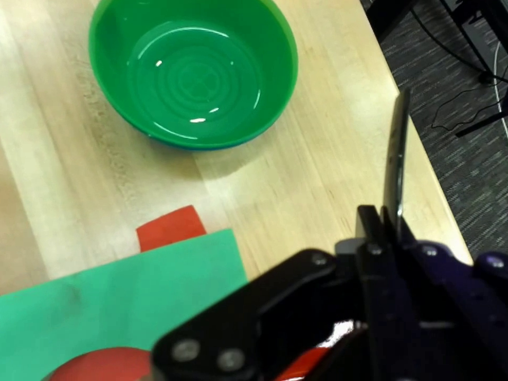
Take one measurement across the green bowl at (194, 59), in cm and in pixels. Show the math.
True size ~ 11.8 cm
Edges: (94, 74), (296, 74)
Size in the image = 296 - 94 = 202 px
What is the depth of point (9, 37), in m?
0.260
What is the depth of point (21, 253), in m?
0.241
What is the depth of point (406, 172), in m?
0.325
